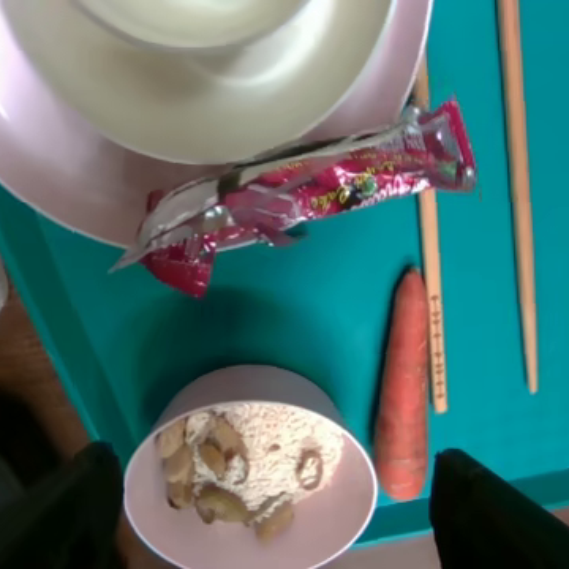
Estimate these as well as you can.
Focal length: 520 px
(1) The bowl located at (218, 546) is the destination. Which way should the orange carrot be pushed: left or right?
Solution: left
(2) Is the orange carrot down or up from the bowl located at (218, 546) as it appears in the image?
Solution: up
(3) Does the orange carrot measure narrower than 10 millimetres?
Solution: no
